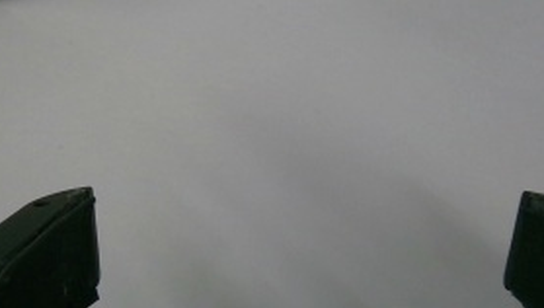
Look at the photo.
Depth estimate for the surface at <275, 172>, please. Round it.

16 cm.

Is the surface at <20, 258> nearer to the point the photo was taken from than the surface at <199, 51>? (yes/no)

Yes.

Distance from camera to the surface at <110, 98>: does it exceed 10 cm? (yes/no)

Yes.

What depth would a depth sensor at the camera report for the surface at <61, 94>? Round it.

20 cm.

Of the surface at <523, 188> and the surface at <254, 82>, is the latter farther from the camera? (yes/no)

Yes.

